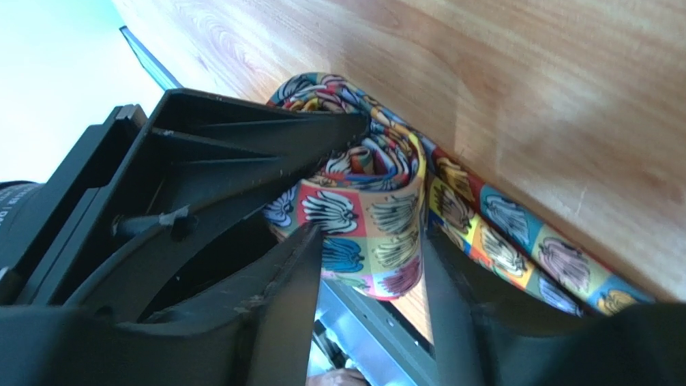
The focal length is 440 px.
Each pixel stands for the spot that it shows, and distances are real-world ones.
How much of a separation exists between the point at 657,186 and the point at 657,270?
0.027 meters

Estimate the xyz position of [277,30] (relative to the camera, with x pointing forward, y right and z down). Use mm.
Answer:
(212, -31, -78)

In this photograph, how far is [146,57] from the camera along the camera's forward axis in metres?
0.701

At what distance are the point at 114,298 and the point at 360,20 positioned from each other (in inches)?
4.47

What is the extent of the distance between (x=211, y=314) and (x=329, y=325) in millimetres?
735

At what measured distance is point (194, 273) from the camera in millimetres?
177

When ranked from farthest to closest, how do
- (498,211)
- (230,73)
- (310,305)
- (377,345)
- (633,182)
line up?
(377,345)
(230,73)
(498,211)
(310,305)
(633,182)

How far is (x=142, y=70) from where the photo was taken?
2.637ft

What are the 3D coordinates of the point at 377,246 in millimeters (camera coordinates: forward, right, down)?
(155, 12, 19)

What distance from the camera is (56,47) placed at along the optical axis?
2.344 feet

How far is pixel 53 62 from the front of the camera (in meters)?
0.722

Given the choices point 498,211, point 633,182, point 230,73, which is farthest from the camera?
point 230,73

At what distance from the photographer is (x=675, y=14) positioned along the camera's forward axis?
68 mm

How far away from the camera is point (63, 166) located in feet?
0.516

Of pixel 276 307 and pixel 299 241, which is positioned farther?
pixel 299 241

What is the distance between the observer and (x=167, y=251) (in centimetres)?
14.1

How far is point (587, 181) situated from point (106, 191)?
0.142 metres

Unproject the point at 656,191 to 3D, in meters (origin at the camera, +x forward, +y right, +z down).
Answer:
(0.091, 0.069, 0.000)

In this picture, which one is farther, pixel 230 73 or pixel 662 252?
pixel 230 73

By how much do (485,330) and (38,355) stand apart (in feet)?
0.163

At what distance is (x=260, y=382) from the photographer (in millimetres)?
72

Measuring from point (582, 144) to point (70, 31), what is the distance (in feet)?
2.686
